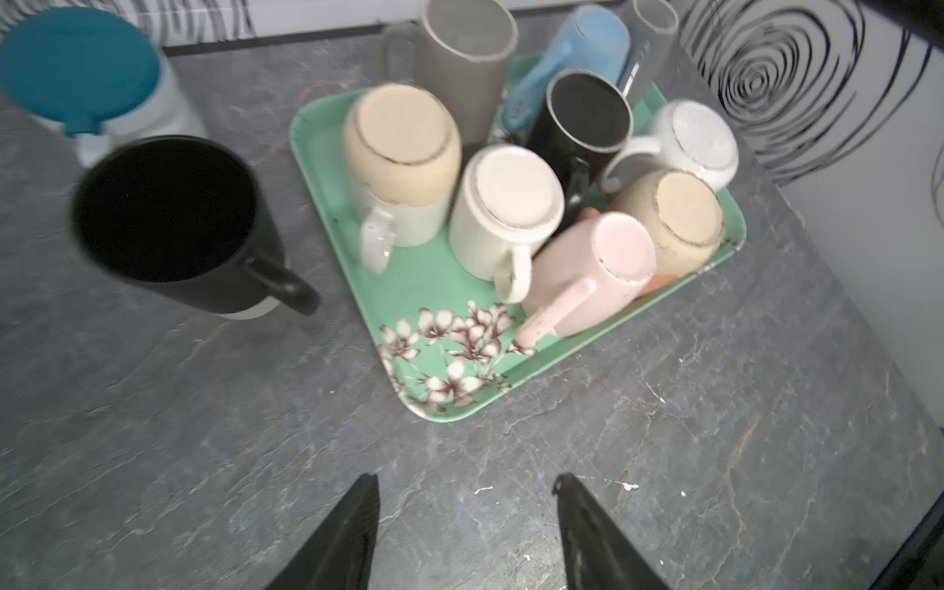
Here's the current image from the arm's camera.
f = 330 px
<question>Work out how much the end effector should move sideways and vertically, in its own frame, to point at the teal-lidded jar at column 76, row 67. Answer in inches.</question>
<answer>9.8 in left; 4.7 in up</answer>
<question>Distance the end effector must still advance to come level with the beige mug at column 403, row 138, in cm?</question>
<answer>19.1 cm</answer>
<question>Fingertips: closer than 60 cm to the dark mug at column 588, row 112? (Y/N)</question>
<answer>Y</answer>
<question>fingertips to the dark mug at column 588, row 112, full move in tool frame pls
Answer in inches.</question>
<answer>4.1 in right; 3.8 in up; 9.8 in forward</answer>
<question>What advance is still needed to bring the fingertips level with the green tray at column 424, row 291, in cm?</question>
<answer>21.0 cm</answer>
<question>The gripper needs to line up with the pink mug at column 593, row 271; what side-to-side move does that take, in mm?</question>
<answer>90 mm right</answer>
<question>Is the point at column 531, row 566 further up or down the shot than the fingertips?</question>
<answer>down</answer>
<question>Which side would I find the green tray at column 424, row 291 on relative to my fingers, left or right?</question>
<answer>left</answer>
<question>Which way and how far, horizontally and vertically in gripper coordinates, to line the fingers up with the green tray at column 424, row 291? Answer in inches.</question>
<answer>1.4 in left; 1.6 in down</answer>
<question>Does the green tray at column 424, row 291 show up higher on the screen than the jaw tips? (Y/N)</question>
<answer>Y</answer>
